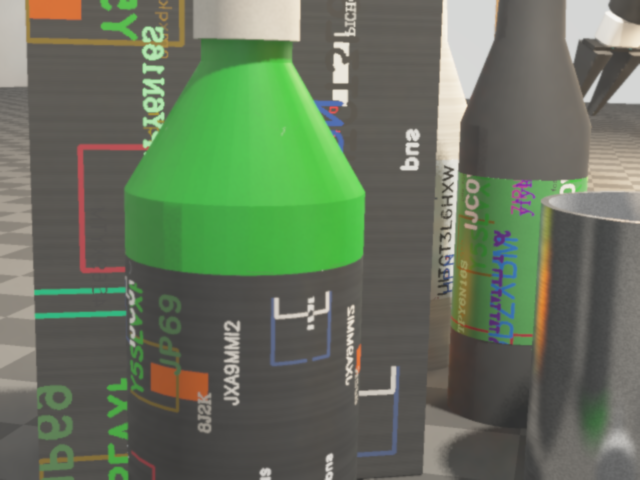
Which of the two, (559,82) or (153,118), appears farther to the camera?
(559,82)

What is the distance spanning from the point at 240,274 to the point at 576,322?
0.473ft

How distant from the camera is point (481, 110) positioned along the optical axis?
0.44m

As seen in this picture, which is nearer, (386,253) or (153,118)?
(153,118)

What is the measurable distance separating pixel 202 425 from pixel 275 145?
0.255 ft

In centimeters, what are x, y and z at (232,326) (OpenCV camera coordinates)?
(-2.3, 2.3, 25.9)

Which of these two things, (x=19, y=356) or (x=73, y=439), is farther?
(x=19, y=356)

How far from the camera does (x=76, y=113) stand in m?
0.35

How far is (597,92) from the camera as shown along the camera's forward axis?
50.52 inches

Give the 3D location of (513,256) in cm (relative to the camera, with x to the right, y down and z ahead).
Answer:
(8.7, 0.7, 44.1)

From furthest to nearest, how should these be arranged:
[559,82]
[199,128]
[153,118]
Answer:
[559,82], [153,118], [199,128]

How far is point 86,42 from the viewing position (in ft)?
1.12

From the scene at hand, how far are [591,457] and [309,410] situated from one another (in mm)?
129

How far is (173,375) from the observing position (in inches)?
10.48

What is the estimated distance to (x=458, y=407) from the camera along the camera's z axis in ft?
1.54

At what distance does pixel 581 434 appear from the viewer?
34.9cm

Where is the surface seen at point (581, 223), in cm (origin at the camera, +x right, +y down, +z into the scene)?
(9.1, -0.6, 34.1)

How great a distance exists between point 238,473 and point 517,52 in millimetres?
250

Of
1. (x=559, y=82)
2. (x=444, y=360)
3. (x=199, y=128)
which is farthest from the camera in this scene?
(x=444, y=360)

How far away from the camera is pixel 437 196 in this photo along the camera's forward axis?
519mm

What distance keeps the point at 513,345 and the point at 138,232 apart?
0.759ft

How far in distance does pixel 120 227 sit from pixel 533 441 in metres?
0.17

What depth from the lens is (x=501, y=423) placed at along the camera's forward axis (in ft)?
1.49
